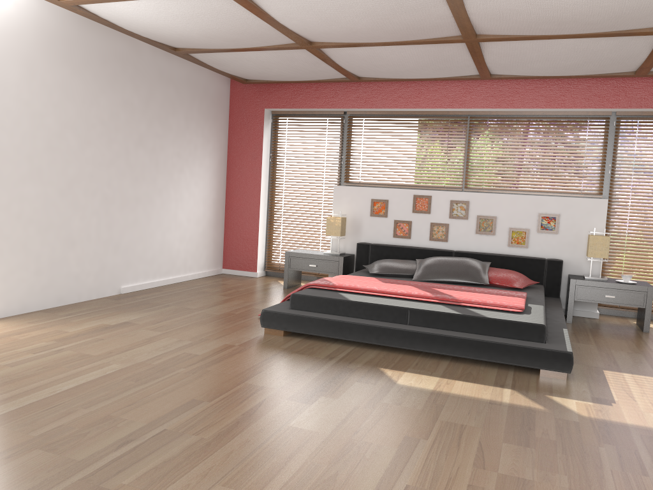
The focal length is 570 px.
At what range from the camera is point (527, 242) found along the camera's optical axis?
5890 millimetres

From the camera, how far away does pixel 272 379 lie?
3.25 m

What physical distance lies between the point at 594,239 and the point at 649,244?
0.80 meters

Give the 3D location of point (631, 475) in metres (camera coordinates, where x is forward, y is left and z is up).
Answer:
(2.32, -1.25, -0.94)

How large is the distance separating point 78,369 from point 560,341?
3.05 m

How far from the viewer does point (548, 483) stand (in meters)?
2.21

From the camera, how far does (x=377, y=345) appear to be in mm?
4153

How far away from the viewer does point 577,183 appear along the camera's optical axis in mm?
5937

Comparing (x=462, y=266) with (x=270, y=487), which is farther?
(x=462, y=266)

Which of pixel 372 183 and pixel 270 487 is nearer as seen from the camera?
pixel 270 487

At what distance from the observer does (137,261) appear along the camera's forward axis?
18.8 feet

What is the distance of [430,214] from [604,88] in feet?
6.96

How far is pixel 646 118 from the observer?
5.69 metres

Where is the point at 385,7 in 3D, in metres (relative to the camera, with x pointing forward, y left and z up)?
(3.75, -0.39, 1.58)

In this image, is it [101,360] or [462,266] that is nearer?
[101,360]

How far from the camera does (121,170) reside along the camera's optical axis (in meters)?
5.42

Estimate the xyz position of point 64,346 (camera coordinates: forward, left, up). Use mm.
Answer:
(3665, 1701, -659)

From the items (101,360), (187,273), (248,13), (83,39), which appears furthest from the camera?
(187,273)

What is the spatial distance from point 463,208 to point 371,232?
1.06m

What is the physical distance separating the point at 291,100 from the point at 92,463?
17.6ft

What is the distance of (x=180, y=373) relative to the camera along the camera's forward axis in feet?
10.7

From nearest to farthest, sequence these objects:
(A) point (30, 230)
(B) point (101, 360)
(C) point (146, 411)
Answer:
(C) point (146, 411), (B) point (101, 360), (A) point (30, 230)

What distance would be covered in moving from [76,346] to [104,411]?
120 centimetres
